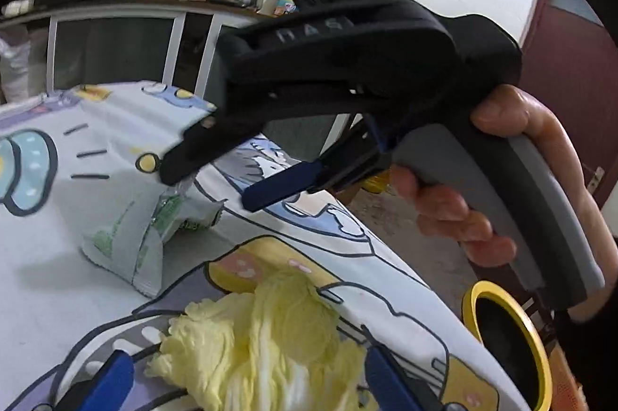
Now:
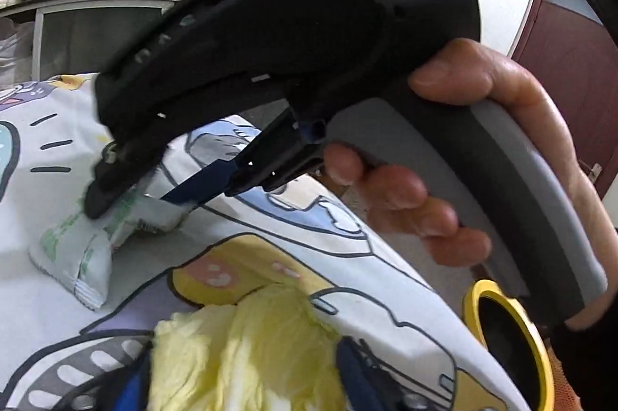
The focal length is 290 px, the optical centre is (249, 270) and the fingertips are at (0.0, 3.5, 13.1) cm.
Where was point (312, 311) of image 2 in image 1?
[319, 298]
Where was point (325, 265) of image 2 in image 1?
[333, 263]
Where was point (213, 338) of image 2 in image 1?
[235, 320]
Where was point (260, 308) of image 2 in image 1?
[273, 293]
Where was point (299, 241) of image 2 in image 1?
[310, 243]
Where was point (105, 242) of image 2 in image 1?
[157, 238]
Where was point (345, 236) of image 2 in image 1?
[350, 239]
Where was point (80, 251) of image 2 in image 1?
[135, 246]
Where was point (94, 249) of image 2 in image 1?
[148, 244]
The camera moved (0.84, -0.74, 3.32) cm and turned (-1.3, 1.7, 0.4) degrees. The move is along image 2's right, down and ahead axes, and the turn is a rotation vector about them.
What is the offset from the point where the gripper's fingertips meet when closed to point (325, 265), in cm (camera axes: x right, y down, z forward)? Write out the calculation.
Same point in image 1: (333, 263)
Lens distortion: small
Without the rotation = (333, 263) rotated by (1.3, -1.7, -0.4) degrees = (324, 256)
Disparity in y = 256 - 265 = -9 px, too small to triangulate
Depth by eye ~ 18.5 cm
Right of the camera ~ 5.0 cm
Down from the camera ~ -0.3 cm
From the fingertips = (right, down, depth) - fingertips = (5.0, -0.3, 18.5) - (0.0, 3.5, 13.1) = (5.0, -3.8, 5.4) cm
If I closed now, would that point be between the fingertips? no
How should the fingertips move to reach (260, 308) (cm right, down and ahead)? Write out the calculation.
Same point in image 1: (273, 293)
Lens distortion: small
Without the rotation = (273, 293) rotated by (1.3, -1.7, -0.4) degrees = (264, 286)
Disparity in y = 286 - 308 = -22 px
Pixels from centre = 286 - 270 = 16 px
Depth = (focal length * move down - pixels from centre * move ahead) / disparity = (290 * (-0.74) - 16 * 3.32) / (-22) = (-214.6 - 53.12) / (-22) = -267.72 / (-22) = 12.2 cm
Right of the camera = (x - centre x) * depth / focal length = (260 - 249) * 12.2 / 290 = 0.5 cm
Down from the camera = (y - centre y) * depth / focal length = (308 - 270) * 12.2 / 290 = 1.6 cm
From the fingertips = (right, down, depth) - fingertips = (0.5, 1.6, 12.2) - (0.0, 3.5, 13.1) = (0.5, -1.9, -0.9) cm
If I closed now, would that point be between the fingertips? no
